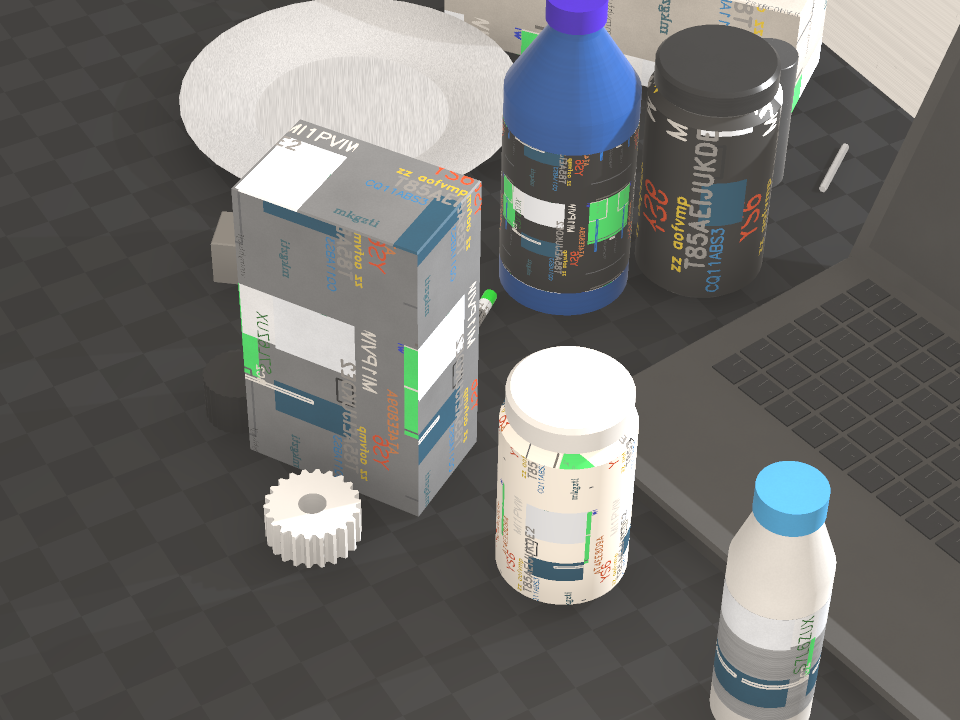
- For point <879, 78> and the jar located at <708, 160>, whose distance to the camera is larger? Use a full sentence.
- Between point <879, 78> and the jar located at <708, 160>, the object deeper in the scene is point <879, 78>.
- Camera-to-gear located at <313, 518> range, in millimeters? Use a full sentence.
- The depth of the gear located at <313, 518> is 1068 millimetres.
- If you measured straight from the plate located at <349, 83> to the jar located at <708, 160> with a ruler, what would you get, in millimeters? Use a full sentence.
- Taking depth into account, the plate located at <349, 83> and the jar located at <708, 160> are 281 millimetres apart.
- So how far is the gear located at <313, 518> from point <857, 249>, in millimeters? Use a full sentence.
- Taking depth into account, the gear located at <313, 518> and point <857, 249> are 343 millimetres apart.
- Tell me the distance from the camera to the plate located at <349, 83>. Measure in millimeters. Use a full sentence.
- The camera is separated from the plate located at <349, 83> by 1347 millimetres.
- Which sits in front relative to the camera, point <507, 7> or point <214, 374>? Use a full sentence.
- When point <507, 7> and point <214, 374> are compared by distance to the camera, the closer is point <214, 374>.
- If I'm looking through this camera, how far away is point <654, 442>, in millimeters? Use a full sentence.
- The depth of point <654, 442> is 1119 millimetres.
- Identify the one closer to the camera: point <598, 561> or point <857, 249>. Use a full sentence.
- Between point <598, 561> and point <857, 249>, the one that comes first in depth is point <598, 561>.
